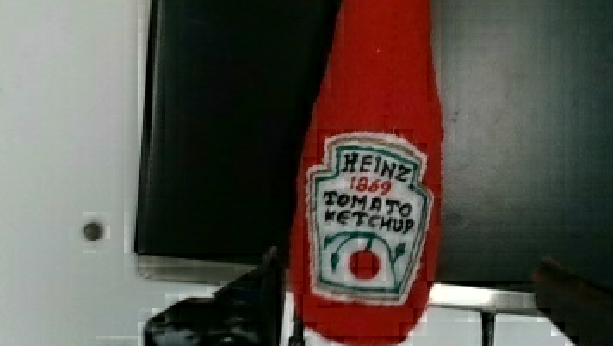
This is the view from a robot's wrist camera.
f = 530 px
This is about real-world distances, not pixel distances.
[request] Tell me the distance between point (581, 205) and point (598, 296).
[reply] about 16.2cm
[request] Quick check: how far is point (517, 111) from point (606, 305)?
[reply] about 16.8cm
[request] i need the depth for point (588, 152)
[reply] about 28.4cm
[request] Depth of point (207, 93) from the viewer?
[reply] about 27.5cm
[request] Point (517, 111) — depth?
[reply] about 28.4cm
